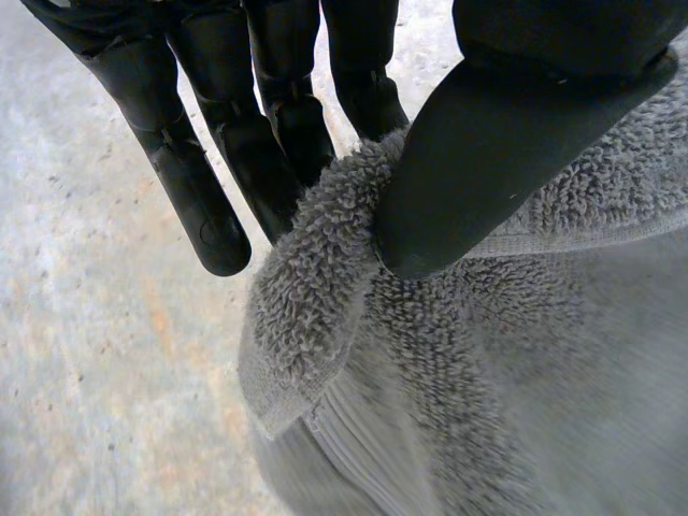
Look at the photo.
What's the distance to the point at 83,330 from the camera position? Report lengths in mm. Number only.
537
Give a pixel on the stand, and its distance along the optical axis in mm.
Not in view.
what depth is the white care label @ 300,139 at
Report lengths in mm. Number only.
Not in this picture.
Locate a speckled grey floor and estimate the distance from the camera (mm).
86,323, 540 millimeters
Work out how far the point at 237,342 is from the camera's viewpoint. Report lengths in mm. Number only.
551
